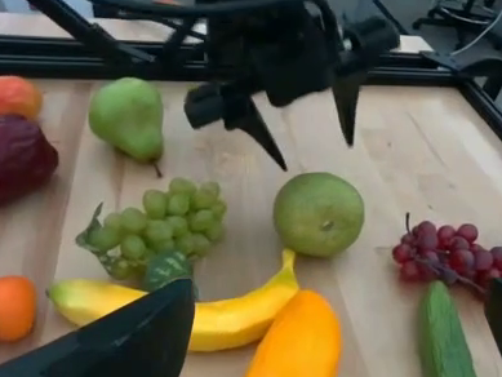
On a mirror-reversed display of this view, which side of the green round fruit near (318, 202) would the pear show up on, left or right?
right
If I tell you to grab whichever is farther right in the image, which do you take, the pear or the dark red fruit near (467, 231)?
the dark red fruit
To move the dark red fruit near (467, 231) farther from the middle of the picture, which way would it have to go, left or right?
right
